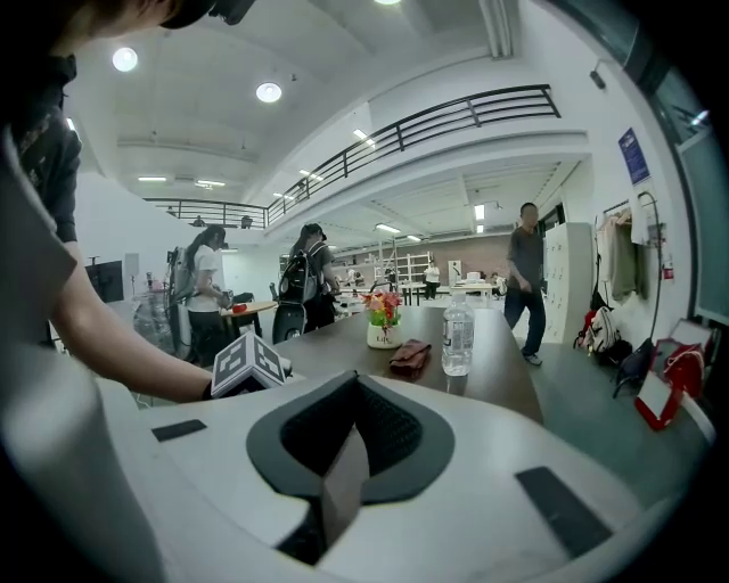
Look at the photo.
1. Roughly how far is the point at (486, 154) from the point at (505, 377) in the actual scene, in m?
2.53 metres
2. Camera distance of the point at (486, 154), in m?
1.49 metres
3. Tell me if the point at (366, 153) is farther away than the point at (449, 159). (Y/N)
Y
